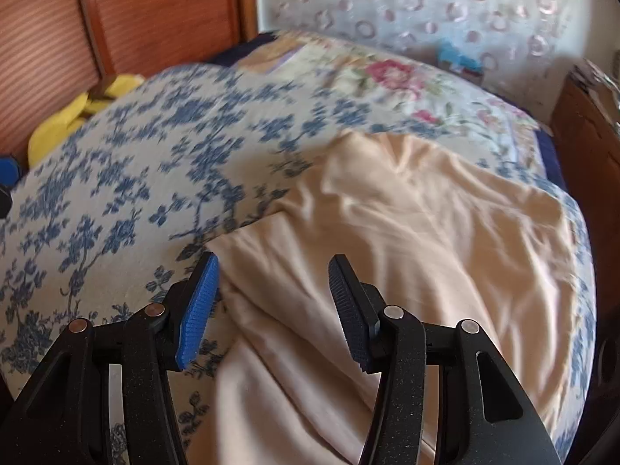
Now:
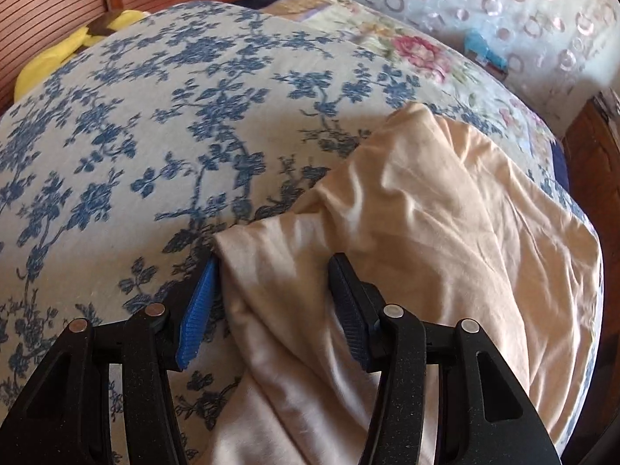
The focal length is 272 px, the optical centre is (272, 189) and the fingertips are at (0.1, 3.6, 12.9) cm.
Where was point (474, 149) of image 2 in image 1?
[416, 152]
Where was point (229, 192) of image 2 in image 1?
[220, 215]
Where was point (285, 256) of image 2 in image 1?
[254, 248]
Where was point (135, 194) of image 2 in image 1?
[153, 224]
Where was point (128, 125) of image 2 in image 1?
[141, 177]
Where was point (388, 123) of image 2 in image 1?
[327, 148]
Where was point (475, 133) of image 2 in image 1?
[414, 140]
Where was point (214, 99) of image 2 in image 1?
[203, 150]
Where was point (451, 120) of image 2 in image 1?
[392, 134]
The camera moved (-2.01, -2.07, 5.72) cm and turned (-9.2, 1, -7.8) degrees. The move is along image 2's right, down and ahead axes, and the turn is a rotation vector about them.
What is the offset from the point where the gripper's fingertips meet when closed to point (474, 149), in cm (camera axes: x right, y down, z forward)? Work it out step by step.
Match in image 1: (416, 152)
Lens distortion: too large to triangulate
Depth by eye ≈ 16.8 cm
Right of the camera ≈ 15.9 cm
Down from the camera ≈ -3.1 cm
From the fingertips = (right, down, depth) - fingertips = (15.9, -3.1, 16.8) - (0.1, 3.6, 12.9) = (15.8, -6.7, 3.9) cm
Between the fingers? no
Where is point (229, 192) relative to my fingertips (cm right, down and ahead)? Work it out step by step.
Match in image 1: (220, 215)
Lens distortion: small
Corrected for the turn = (220, 215) rotated by (9.2, -1, 7.8) degrees = (215, 164)
Shift in y = 164 - 192 = -28 px
Pixels from centre = 164 - 189 = -25 px
Depth = (focal length · move down - pixels from centre · move ahead) / shift = (272 · (-2.07) - (-25) · 5.72) / (-28) = (-563.04 - (-143)) / (-28) = -420.04 / (-28) = 15.0 cm
Right of the camera = (x - centre x) · depth / focal length = (229 - 272) · 15.0 / 272 = -2.4 cm
Down from the camera = (y - centre y) · depth / focal length = (192 - 189) · 15.0 / 272 = 0.2 cm
From the fingertips = (right, down, depth) - fingertips = (-2.4, 0.2, 15.0) - (0.1, 3.6, 12.9) = (-2.5, -3.4, 2.1) cm
Between the fingers? no
